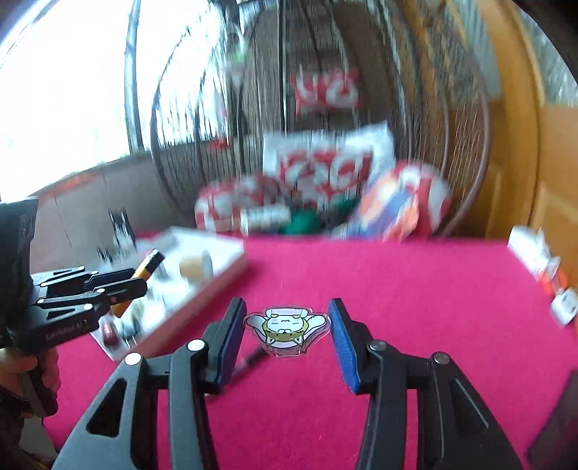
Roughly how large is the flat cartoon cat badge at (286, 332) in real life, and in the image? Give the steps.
Real span ~ 3.8 cm
Edge pixels: (251, 332), (328, 332)
Span in pixels = 328 - 251 = 77 px
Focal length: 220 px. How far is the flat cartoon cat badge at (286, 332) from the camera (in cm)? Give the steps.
Depth = focal length * real span / span in pixels = 220 * 3.8 / 77 = 10.9 cm
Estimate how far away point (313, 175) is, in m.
0.816
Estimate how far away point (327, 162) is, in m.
0.811
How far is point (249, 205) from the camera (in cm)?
63.2
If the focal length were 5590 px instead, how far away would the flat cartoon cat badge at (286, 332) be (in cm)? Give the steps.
Depth = focal length * real span / span in pixels = 5590 * 3.8 / 77 = 275.9 cm
